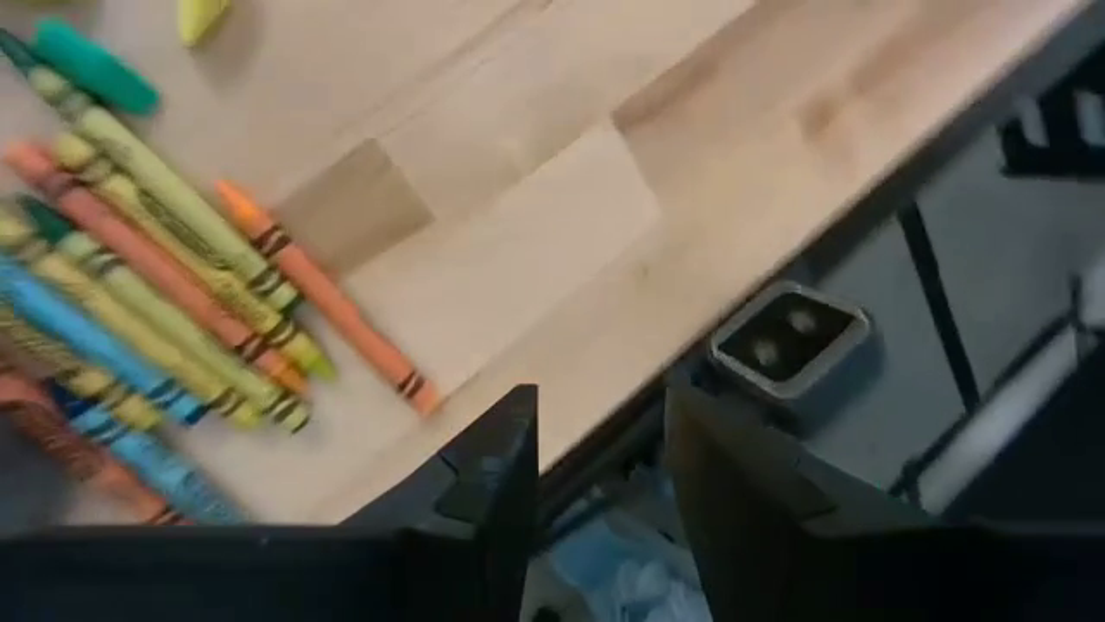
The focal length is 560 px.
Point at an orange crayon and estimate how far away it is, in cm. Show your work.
Pixel: (251, 218)
Endpoints: (218, 186), (434, 407)
Size in pixels = √((434 - 218)² + (407 - 186)²) = 309 px
True size ≈ 9.3 cm
Distance = focal length · true size / size in pixels = 560 · 9.3 / 309 = 16.9 cm
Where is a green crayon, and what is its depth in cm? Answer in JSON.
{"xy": [201, 227], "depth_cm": 15.3}
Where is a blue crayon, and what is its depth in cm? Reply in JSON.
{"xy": [44, 308], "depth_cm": 14.3}
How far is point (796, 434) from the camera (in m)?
0.188
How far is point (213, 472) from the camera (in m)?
0.174
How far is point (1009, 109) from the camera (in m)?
0.257
